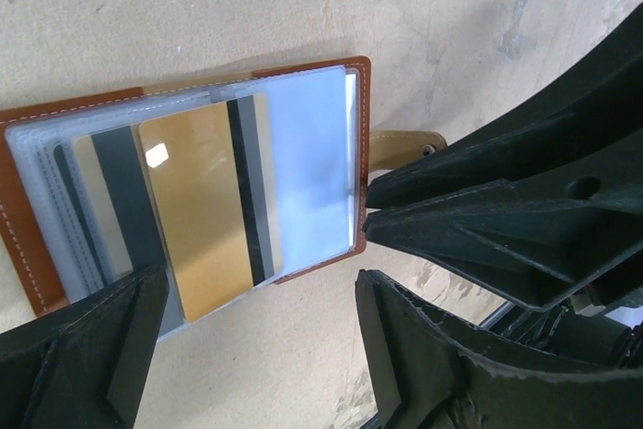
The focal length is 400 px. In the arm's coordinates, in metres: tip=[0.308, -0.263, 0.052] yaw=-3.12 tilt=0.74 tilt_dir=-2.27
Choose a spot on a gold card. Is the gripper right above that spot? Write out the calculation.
Gold card: pixel (201, 208)
Where the gripper would land: (232, 253)
Error right in the image ≈ -0.014 m
Error up in the image ≈ 0.023 m
Image right, in the arm's axes = (cos(yaw), sin(yaw)) = (cos(-3.12), sin(-3.12)) = (-1.000, -0.022)
Image up, in the arm's axes = (-sin(yaw), cos(yaw)) = (0.022, -1.000)
Move = error right × image right + error up × image up = -0.014 × (-1.000, -0.022) + 0.023 × (0.022, -1.000) = (0.015, -0.023) m
Target = tip + move = (0.308, -0.263) + (0.015, -0.023) = (0.323, -0.286) m
Length of the move = √(0.015² + (-0.023)²) = 0.027 m
Lined up (within 0.02 m)? 0.027 ≥ 0.02, so no
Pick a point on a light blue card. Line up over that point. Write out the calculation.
Light blue card: pixel (309, 171)
Where the gripper would land: (232, 253)
Error right in the image ≈ 0.038 m
Error up in the image ≈ 0.032 m
Image right, in the arm's axes = (cos(yaw), sin(yaw)) = (cos(-3.12), sin(-3.12)) = (-1.000, -0.022)
Image up, in the arm's axes = (-sin(yaw), cos(yaw)) = (0.022, -1.000)
Move = error right × image right + error up × image up = 0.038 × (-1.000, -0.022) + 0.032 × (0.022, -1.000) = (-0.037, -0.033) m
Target = tip + move = (0.308, -0.263) + (-0.037, -0.033) = (0.271, -0.296) m
Length of the move = √((-0.037)² + (-0.033)²) = 0.050 m
Lined up already (within 0.02 m)? 0.050 ≥ 0.02, so no
